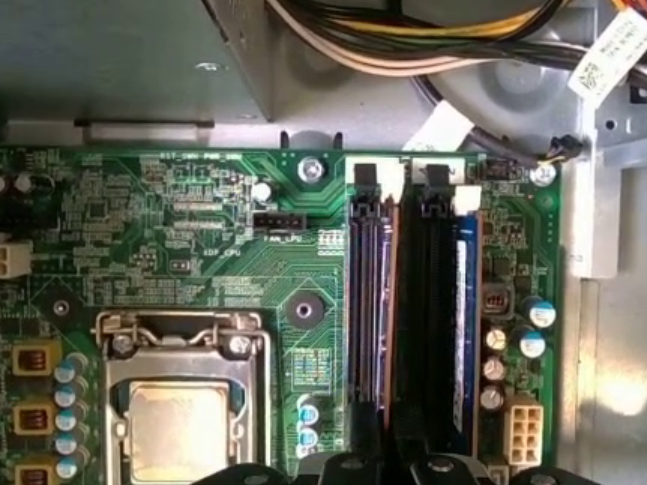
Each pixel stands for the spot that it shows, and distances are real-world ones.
Distance between point 515,272 and point 321,248 please
0.062 m.
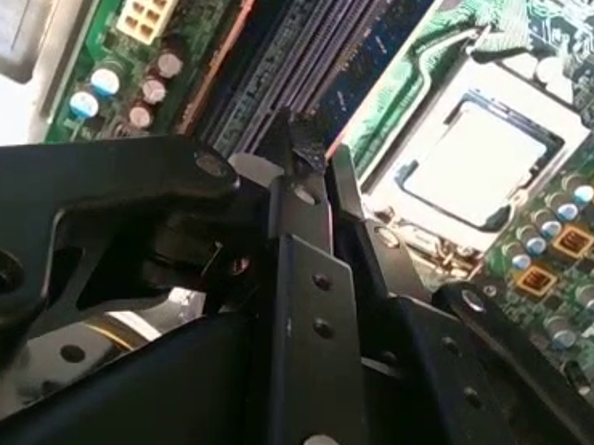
Distance between point 524,399 and point 479,159 please
0.103 m.
